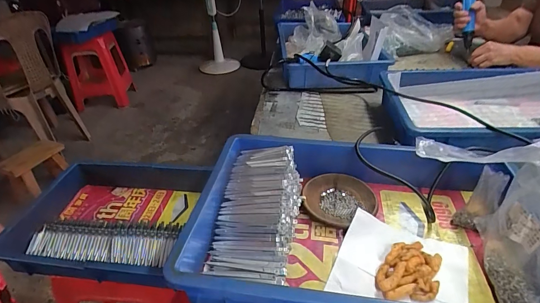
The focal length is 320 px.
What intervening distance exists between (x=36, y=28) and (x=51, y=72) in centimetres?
21.5

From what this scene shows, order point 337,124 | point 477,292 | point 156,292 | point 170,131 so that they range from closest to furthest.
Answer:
point 477,292 < point 156,292 < point 337,124 < point 170,131

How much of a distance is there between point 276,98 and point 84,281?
57.4cm

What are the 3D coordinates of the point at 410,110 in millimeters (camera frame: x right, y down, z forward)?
(325, -94, 745)

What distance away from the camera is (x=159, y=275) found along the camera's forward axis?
1.707 feet

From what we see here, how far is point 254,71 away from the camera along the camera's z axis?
227.6 centimetres

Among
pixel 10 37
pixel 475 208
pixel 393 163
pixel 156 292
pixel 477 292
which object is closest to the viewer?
pixel 477 292

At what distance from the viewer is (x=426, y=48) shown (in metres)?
1.068

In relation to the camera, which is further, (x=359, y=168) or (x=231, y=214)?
(x=359, y=168)

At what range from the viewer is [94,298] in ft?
2.047

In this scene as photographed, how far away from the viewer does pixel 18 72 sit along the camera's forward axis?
1.396 meters

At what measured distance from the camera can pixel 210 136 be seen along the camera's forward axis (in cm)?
167.5

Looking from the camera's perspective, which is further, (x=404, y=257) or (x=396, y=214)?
(x=396, y=214)

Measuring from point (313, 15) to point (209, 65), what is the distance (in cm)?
143.8

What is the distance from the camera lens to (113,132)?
6.002 feet

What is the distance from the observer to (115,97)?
6.627 ft

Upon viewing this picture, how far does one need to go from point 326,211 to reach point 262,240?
0.422ft

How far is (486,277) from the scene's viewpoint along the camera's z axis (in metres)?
0.393

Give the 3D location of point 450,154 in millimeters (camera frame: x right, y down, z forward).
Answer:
(178, 3, 317)

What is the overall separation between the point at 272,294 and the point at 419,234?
253 mm

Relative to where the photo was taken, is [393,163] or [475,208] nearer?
[475,208]

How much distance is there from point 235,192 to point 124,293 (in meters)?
0.352

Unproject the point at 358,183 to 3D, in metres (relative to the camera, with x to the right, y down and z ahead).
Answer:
(0.145, 0.052, 0.522)
